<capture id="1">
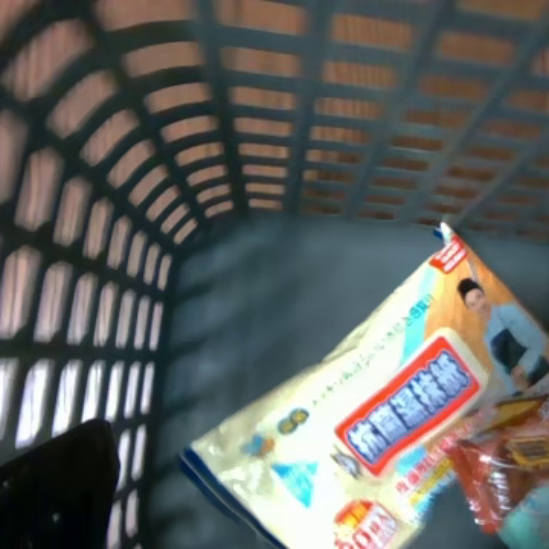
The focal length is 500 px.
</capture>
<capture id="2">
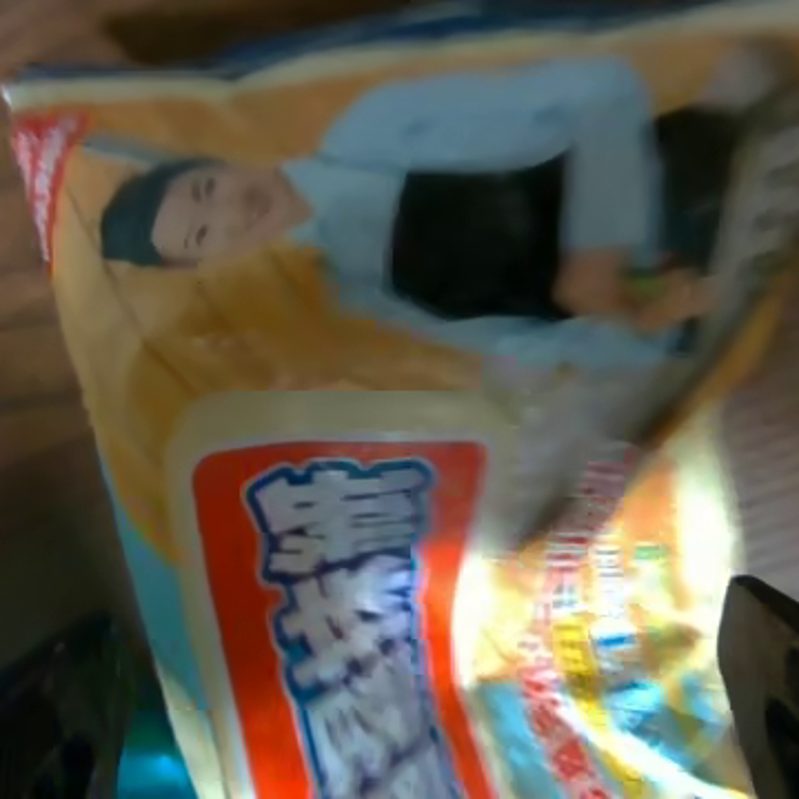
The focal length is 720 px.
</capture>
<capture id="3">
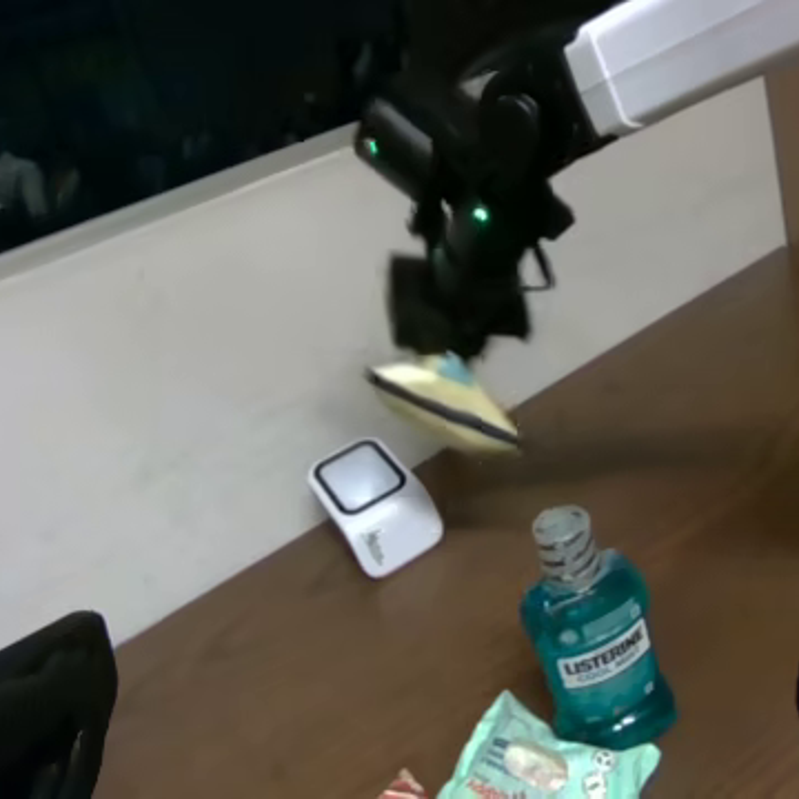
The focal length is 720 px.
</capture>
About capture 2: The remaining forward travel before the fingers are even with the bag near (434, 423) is 0.5 inches.
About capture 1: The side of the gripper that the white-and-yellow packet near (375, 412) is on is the right.
